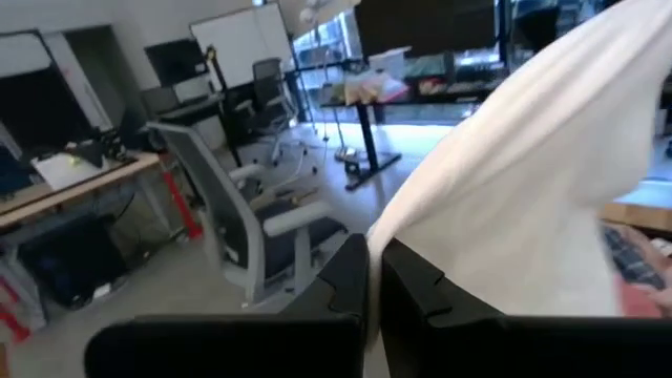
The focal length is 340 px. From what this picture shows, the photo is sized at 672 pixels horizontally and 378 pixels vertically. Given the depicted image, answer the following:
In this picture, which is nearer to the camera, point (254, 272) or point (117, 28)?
point (254, 272)

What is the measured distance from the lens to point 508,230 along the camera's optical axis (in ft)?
0.45

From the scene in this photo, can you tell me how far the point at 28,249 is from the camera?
2247 mm

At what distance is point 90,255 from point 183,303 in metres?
0.89

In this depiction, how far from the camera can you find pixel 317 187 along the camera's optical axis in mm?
3019

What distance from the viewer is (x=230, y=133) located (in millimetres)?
3433

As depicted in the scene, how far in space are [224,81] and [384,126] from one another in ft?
5.69

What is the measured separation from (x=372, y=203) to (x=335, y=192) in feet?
1.31

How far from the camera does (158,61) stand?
291.8cm

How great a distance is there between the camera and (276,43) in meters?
3.53

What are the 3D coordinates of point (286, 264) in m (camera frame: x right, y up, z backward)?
(-0.194, -0.264, -1.255)

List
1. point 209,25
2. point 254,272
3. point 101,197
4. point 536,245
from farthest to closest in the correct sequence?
point 209,25
point 101,197
point 254,272
point 536,245

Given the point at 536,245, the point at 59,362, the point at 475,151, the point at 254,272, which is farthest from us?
the point at 59,362

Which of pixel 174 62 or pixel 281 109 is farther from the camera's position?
pixel 281 109

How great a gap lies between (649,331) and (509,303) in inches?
4.71

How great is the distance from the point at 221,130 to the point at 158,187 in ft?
2.92

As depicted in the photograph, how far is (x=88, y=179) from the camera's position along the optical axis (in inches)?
91.65

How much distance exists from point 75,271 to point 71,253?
0.13 m

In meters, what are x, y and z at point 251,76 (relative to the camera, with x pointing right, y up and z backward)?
(-0.885, 1.178, -3.441)

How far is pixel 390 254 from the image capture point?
0.284 ft

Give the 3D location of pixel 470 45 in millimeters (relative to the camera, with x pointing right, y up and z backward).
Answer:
(893, 991, -2286)

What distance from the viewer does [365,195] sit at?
2684mm

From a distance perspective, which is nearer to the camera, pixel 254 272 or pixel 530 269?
pixel 530 269
